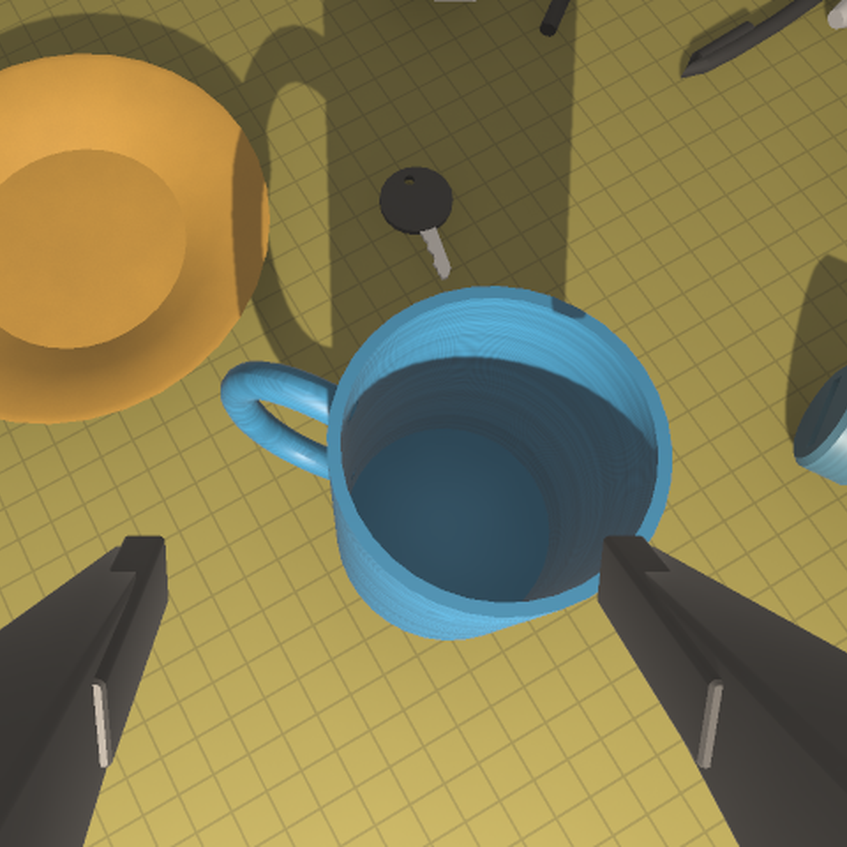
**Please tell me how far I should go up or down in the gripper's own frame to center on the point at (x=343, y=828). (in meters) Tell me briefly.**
Roughly 0.134 m down.

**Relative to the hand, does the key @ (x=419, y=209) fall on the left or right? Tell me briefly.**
That's right.

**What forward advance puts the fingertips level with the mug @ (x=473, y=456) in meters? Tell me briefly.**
It's 0.149 m.

